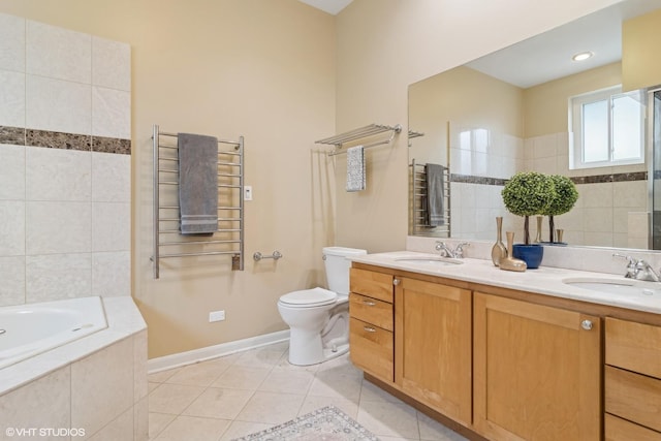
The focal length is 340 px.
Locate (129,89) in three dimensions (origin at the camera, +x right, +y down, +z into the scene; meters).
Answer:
(-1.30, -0.85, 2.18)

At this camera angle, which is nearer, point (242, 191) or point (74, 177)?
point (74, 177)

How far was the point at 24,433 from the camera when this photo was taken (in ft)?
3.53

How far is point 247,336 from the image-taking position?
2691mm

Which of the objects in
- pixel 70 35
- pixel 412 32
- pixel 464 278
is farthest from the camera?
pixel 412 32

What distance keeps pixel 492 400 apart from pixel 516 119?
1432 millimetres

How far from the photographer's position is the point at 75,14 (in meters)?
2.04

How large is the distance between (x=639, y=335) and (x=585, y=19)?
143 centimetres

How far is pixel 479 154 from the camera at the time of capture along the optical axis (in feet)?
6.64

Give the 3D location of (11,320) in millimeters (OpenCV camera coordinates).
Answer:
(-1662, 523, 1755)

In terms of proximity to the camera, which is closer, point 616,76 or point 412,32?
point 616,76

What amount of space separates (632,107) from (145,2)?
285 centimetres

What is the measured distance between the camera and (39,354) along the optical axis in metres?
1.25

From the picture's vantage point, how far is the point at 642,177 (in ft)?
4.71

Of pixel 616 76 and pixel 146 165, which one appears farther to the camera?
pixel 146 165

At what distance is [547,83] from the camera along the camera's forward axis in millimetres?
1748

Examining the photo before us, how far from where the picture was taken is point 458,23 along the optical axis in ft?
6.91

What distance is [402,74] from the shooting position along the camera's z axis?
2502 mm

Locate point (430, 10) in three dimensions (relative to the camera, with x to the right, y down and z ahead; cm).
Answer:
(67, -142, 227)

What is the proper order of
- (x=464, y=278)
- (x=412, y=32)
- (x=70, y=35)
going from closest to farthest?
(x=464, y=278), (x=70, y=35), (x=412, y=32)

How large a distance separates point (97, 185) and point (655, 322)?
269cm

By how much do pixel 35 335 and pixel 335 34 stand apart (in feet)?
10.5

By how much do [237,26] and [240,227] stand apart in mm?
1574
